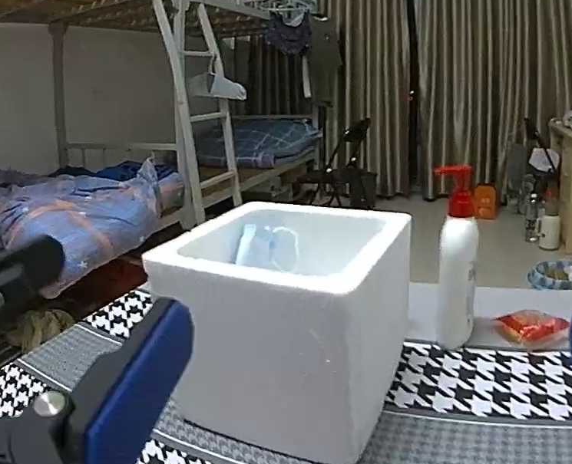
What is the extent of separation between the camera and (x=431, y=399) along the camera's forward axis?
1.348ft

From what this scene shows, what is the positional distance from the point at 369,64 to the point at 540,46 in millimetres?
1468

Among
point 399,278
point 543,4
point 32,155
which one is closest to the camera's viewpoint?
point 399,278

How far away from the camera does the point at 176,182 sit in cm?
217.6

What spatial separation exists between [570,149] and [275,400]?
9.005 ft

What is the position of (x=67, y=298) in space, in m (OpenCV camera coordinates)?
(-0.962, 0.310, 1.900)

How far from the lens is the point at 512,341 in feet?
1.566

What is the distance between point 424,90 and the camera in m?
3.672

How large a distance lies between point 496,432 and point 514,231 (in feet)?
9.681

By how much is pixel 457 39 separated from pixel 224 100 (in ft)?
7.311

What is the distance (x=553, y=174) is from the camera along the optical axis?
281.1cm

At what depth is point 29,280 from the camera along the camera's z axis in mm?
152

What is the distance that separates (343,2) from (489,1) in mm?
1264

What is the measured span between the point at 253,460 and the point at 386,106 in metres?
3.809

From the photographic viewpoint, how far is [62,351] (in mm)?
515

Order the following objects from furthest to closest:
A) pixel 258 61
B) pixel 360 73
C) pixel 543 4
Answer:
pixel 258 61, pixel 360 73, pixel 543 4

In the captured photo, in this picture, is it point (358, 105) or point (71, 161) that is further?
point (358, 105)

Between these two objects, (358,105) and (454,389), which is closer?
(454,389)

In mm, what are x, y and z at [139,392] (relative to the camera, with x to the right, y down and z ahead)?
(-33, 35, 95)

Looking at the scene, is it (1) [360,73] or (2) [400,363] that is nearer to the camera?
(2) [400,363]

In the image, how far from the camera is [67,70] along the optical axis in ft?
8.550

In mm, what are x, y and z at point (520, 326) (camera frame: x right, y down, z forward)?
(253, 112, 471)

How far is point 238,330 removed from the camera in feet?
1.085
